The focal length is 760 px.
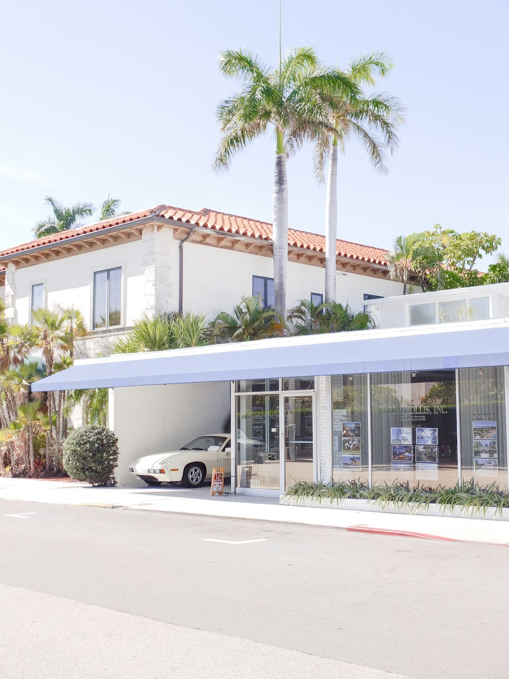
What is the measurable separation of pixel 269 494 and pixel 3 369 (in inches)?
442

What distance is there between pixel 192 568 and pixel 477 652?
4.16 metres

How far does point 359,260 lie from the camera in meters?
28.8

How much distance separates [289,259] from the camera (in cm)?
2684

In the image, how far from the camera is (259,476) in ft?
60.4

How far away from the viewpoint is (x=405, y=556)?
33.3 feet

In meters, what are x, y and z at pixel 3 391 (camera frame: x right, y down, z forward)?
(-8.15, 1.70, 24.80)

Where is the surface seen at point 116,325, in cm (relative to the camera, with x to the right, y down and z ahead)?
(-444, -46, 2456)

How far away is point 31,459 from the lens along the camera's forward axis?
78.4ft

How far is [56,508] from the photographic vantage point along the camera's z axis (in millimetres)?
16250

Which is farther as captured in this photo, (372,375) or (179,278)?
(179,278)

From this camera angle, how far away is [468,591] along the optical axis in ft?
25.8

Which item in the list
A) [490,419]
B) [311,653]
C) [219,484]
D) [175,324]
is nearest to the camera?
[311,653]

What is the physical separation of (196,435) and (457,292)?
927 centimetres

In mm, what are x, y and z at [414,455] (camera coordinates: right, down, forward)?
(3231, 2343, 15422)

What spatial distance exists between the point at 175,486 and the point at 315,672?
52.2 feet

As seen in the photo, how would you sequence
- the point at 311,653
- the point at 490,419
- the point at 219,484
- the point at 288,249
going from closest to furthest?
the point at 311,653 < the point at 490,419 < the point at 219,484 < the point at 288,249

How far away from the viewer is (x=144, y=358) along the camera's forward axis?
2047cm

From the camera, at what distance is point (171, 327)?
875 inches

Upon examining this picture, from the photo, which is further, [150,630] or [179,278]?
[179,278]

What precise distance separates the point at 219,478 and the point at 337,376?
12.8ft

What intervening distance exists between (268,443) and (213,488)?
168 centimetres
